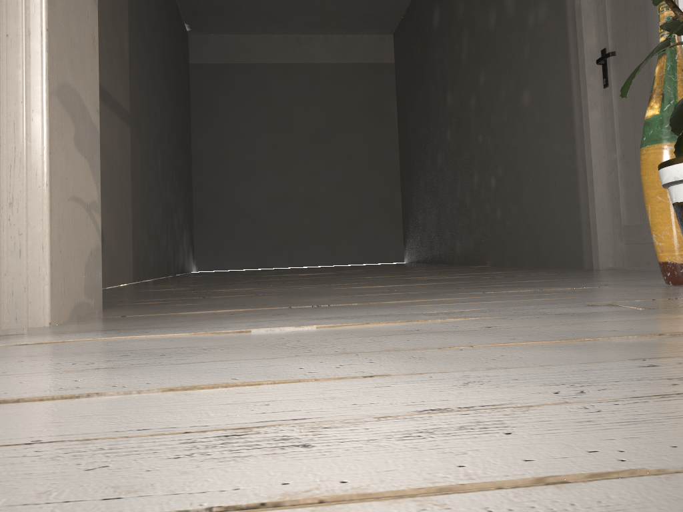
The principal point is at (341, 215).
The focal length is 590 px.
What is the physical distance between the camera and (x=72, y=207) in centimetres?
152

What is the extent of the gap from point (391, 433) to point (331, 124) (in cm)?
728

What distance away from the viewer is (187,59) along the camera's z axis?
288 inches

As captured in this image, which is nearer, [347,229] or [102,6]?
[102,6]

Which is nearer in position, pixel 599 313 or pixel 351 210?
pixel 599 313

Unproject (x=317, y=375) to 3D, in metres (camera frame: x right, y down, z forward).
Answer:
(-0.03, 0.18, 0.67)

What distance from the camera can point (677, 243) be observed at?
1.71 meters

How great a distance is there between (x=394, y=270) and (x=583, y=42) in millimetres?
2110

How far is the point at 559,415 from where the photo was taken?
1.55ft

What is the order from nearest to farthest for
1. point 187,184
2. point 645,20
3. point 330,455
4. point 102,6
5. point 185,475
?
point 185,475 → point 330,455 → point 645,20 → point 102,6 → point 187,184

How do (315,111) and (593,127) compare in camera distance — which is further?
(315,111)

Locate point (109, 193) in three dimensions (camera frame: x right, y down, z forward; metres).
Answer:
(-1.38, -0.13, 3.51)

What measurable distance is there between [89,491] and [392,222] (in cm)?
729

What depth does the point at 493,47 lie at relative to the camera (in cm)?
437

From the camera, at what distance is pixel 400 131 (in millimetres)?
7523

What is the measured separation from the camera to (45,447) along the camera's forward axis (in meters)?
0.45

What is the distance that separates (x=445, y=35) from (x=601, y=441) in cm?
551

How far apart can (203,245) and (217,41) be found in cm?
259

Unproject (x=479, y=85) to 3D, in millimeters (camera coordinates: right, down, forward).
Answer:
(1098, -1037, 4680)

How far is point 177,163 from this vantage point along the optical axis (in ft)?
20.2

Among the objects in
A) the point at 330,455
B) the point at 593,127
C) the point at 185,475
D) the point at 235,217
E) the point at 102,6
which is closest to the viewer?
the point at 185,475

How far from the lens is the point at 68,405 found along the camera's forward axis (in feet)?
1.91

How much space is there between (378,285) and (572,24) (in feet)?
6.34
